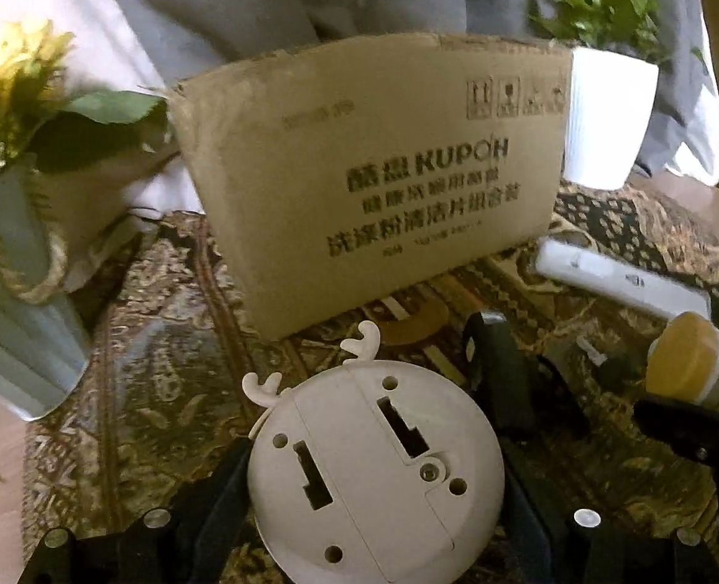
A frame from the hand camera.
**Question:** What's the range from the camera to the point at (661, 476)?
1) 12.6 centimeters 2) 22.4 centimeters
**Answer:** 1

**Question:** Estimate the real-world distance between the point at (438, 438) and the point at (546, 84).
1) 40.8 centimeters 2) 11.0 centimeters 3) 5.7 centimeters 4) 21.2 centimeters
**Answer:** 4

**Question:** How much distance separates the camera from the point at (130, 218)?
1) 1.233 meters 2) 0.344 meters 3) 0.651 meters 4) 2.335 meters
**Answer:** 2

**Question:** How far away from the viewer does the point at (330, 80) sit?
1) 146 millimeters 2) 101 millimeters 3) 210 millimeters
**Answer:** 1

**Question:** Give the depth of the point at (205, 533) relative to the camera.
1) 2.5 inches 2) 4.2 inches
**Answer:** 1

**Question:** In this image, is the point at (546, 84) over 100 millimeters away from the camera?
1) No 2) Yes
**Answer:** 2

